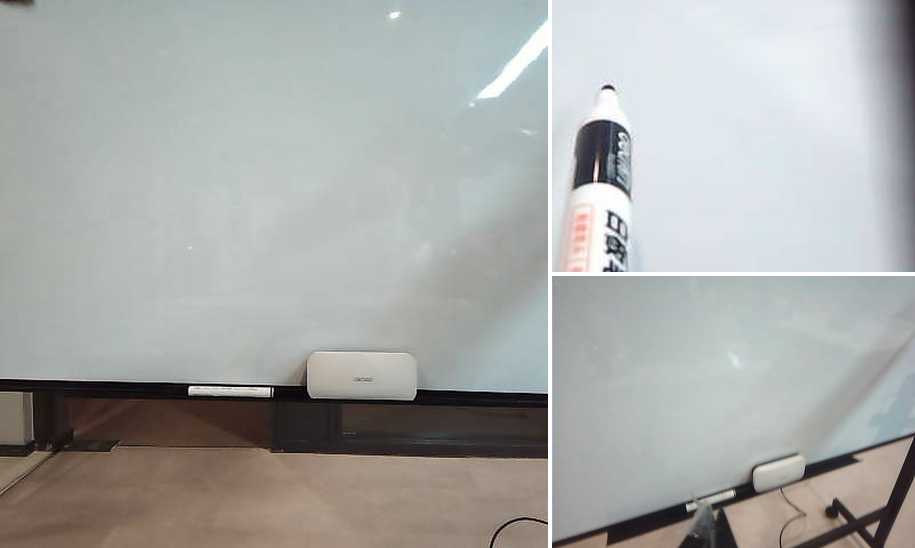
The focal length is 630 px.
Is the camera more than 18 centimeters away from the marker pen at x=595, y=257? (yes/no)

no

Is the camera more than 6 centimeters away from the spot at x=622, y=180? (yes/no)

yes

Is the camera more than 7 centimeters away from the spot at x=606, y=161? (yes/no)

yes

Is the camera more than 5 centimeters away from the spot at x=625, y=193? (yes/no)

yes

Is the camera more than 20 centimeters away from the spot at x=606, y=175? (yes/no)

no

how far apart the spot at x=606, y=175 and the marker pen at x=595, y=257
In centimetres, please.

2.5

